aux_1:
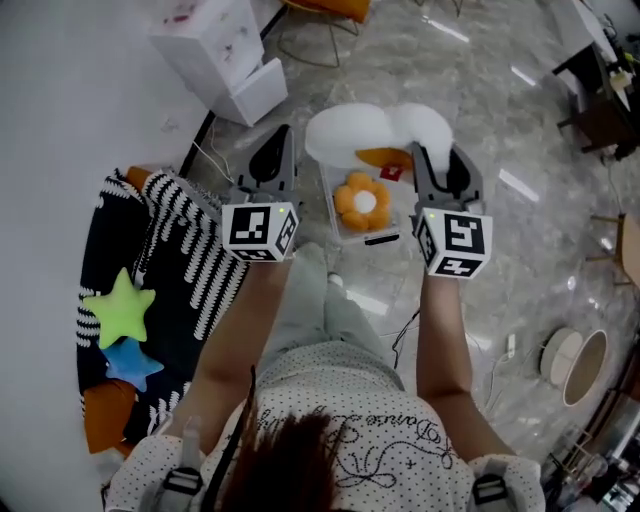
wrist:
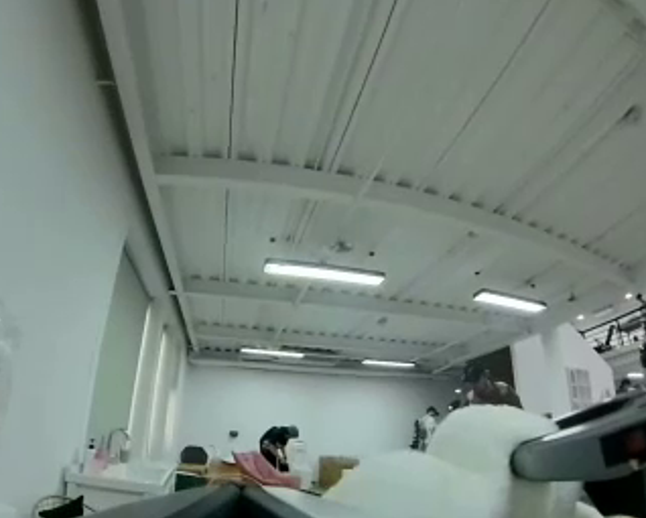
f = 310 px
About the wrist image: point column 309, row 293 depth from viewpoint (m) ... 3.9
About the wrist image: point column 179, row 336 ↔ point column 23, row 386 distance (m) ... 3.5
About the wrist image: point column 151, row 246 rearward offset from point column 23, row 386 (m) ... 1.8
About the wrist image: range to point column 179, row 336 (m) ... 4.0
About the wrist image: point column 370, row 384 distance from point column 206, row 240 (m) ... 3.5
